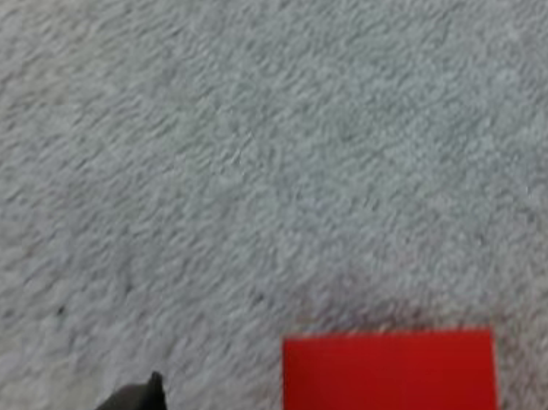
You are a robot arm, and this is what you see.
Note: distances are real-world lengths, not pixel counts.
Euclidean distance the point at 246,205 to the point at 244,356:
3.5 centimeters
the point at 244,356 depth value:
20.2 centimeters
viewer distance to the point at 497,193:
20.6 centimeters
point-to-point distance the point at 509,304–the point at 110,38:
11.6 centimeters
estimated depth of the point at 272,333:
20.3 centimeters
